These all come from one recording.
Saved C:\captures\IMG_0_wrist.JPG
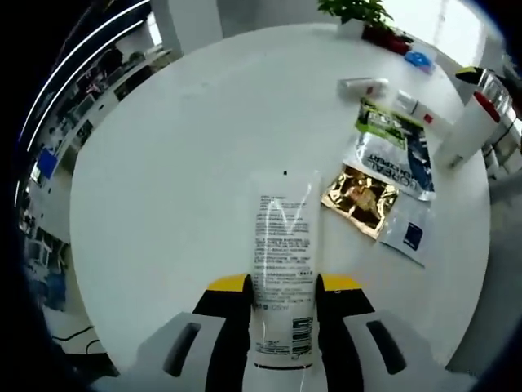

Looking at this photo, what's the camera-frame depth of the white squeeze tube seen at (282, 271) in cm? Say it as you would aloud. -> ten centimetres
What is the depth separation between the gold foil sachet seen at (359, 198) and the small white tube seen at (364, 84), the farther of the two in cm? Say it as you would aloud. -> five centimetres
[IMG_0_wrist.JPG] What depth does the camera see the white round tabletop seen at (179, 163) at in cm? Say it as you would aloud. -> nineteen centimetres
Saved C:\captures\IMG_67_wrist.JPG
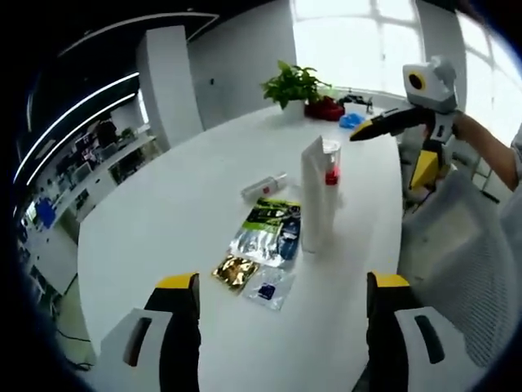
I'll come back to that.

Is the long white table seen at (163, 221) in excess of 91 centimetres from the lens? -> no
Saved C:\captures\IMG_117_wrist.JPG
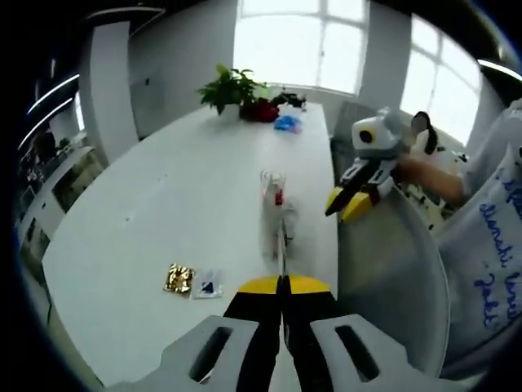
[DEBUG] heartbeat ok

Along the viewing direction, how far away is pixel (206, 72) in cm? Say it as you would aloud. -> one hundred seventy-five centimetres
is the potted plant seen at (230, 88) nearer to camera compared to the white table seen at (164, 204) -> no
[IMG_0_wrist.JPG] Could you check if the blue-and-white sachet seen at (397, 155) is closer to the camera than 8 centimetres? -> no
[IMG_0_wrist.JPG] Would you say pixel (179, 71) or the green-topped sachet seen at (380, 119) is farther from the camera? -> pixel (179, 71)
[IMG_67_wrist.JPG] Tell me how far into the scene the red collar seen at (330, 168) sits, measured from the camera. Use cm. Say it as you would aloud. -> twenty-one centimetres
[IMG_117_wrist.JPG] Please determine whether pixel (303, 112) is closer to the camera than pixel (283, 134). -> no
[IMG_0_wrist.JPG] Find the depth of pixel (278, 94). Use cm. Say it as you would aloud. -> twenty-three centimetres
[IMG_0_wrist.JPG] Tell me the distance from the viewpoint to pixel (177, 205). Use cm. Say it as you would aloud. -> sixteen centimetres
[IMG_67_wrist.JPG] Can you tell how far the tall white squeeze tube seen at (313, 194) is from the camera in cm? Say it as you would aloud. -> seventeen centimetres
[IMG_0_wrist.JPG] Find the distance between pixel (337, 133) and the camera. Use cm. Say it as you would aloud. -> nineteen centimetres
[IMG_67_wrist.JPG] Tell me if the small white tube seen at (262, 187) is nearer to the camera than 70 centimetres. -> yes
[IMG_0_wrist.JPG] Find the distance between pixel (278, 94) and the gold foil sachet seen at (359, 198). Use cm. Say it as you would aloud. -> twenty centimetres
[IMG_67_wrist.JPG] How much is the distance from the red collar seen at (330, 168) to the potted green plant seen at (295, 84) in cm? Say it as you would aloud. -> eighty-nine centimetres
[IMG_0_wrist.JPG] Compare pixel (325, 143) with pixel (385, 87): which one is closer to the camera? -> pixel (325, 143)
